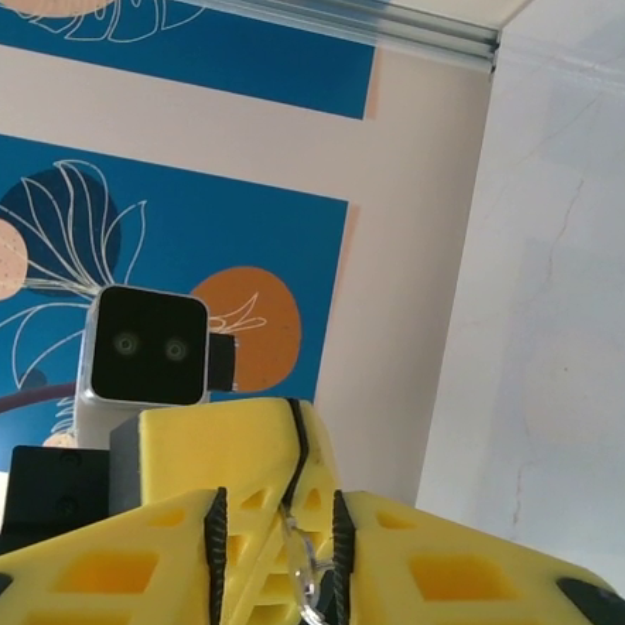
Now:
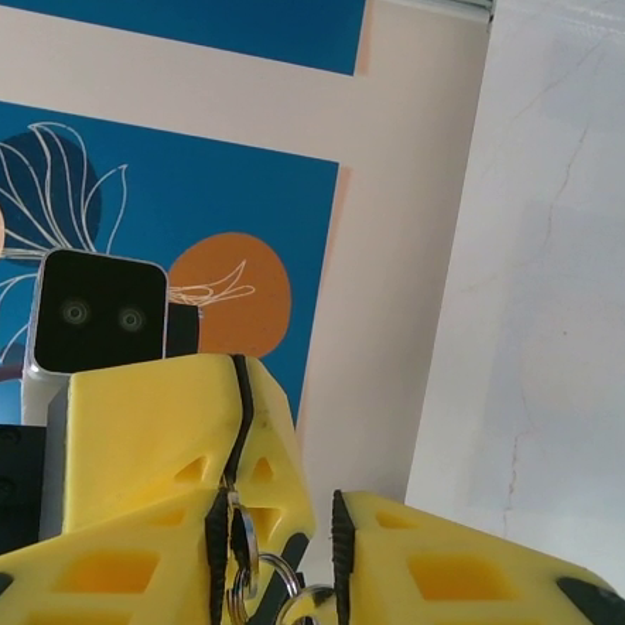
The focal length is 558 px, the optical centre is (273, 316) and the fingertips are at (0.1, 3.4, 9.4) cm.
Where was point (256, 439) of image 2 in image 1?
[310, 473]
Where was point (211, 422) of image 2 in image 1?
[273, 459]
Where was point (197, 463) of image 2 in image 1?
[260, 493]
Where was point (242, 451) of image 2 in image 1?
[297, 483]
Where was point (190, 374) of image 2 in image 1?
[253, 416]
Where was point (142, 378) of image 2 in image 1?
[210, 417]
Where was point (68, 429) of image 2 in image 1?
[141, 460]
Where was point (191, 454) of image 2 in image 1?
[255, 486]
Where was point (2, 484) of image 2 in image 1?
[66, 502]
